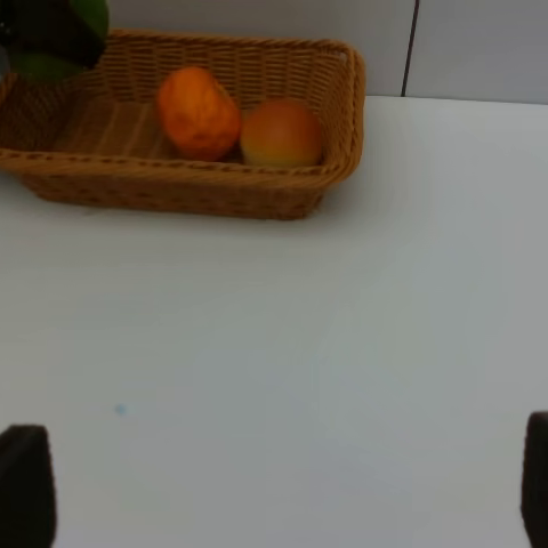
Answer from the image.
Tell me the distance between the camera and the fruit at [282, 131]. In inches, please. Roughly is fine.
=> 19
does the gripper's pointing line pass within 0.37 inches of the fruit at [282, 131]
(yes/no)
=> No
